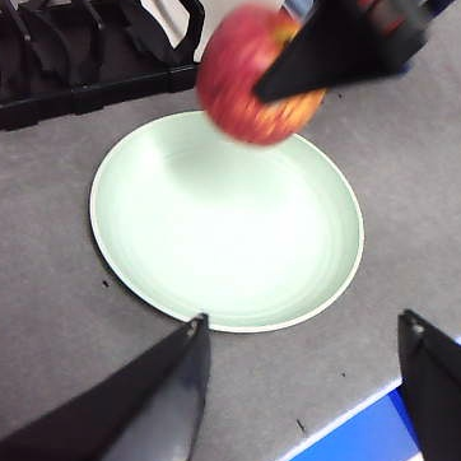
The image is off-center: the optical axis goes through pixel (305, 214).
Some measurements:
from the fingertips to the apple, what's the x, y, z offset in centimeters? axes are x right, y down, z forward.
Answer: (-2.7, -11.8, 16.3)
